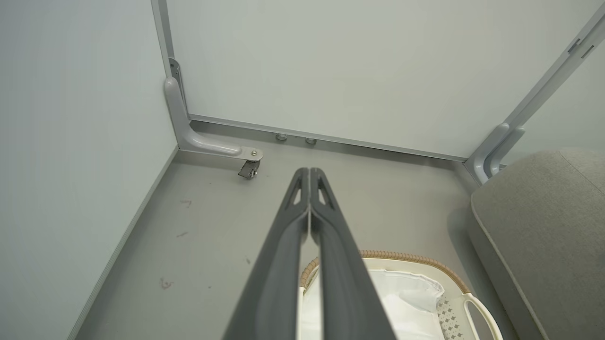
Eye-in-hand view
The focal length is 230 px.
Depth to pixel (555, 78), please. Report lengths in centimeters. 59.4
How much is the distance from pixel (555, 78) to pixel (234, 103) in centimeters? 88.4
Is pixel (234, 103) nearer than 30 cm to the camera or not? No.
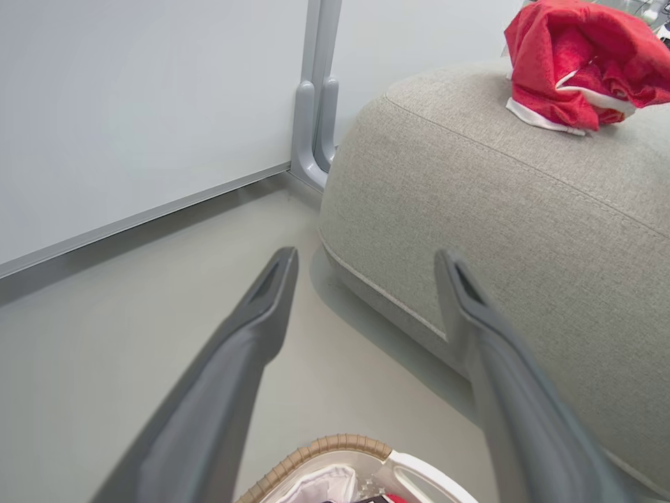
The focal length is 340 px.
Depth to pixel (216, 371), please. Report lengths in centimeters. 6.7
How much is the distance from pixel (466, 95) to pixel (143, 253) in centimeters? 52.5
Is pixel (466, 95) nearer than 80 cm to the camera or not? Yes.
